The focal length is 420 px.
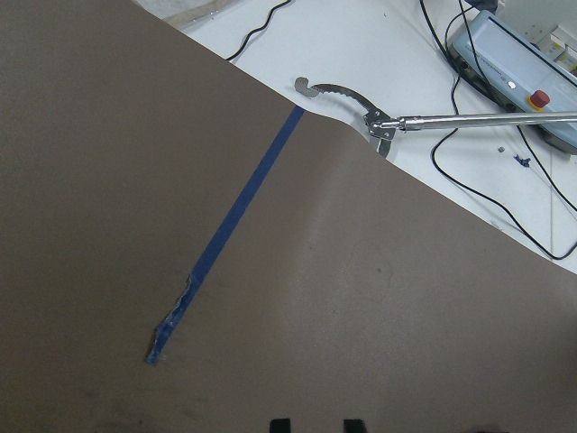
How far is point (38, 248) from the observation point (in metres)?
0.251

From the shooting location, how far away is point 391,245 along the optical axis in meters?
0.354

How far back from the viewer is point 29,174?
27.1cm

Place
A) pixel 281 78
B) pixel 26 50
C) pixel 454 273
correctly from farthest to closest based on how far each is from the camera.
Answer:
pixel 281 78
pixel 454 273
pixel 26 50

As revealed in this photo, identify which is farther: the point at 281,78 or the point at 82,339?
the point at 281,78

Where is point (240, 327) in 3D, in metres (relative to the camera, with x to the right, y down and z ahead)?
(-0.032, 0.071, 0.273)

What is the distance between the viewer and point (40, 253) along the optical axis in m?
0.250

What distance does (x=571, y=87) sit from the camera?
0.772 m

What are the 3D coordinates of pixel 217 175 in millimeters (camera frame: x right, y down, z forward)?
(-55, -34, 324)

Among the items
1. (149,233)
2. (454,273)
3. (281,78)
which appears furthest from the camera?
(281,78)

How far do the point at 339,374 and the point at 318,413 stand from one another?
29mm

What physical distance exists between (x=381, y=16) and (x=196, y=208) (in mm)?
600

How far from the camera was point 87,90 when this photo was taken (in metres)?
0.317

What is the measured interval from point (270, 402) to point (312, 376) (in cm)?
3.4

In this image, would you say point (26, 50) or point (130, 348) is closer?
point (130, 348)

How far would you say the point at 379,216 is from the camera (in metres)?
0.365

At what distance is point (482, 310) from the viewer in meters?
0.357

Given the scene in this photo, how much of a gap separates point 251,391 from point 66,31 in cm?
31.1

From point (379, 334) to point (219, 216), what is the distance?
14.6 cm

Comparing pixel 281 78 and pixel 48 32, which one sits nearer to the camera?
pixel 48 32

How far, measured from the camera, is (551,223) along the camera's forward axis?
2.066 feet

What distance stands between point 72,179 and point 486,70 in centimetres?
67.7

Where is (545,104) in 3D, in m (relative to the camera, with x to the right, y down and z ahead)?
(0.423, -0.189, 0.688)
